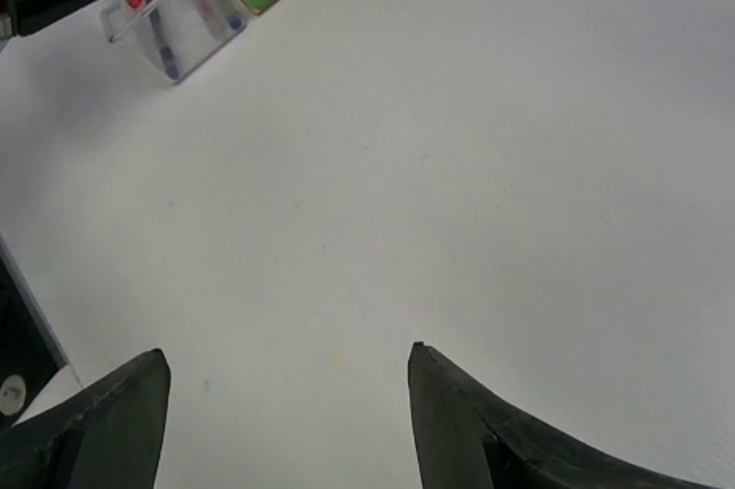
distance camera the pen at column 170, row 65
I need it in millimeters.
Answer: ~455 mm
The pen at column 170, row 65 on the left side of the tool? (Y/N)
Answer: Y
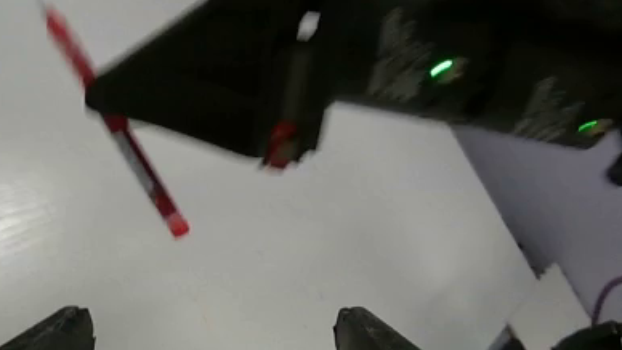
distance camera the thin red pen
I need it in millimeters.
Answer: ~275 mm
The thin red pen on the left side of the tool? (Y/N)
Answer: Y
